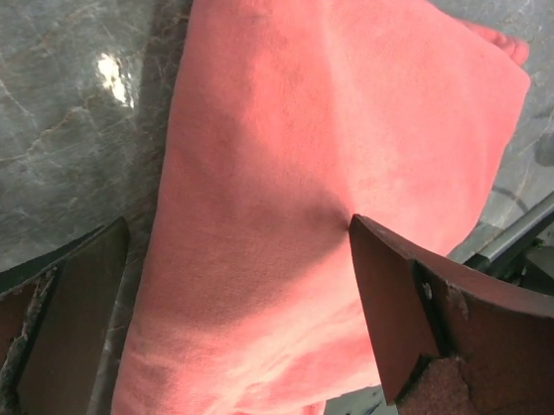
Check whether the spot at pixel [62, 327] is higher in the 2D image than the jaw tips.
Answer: No
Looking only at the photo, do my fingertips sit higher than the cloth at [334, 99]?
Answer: No
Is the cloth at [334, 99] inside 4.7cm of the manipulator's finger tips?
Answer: No
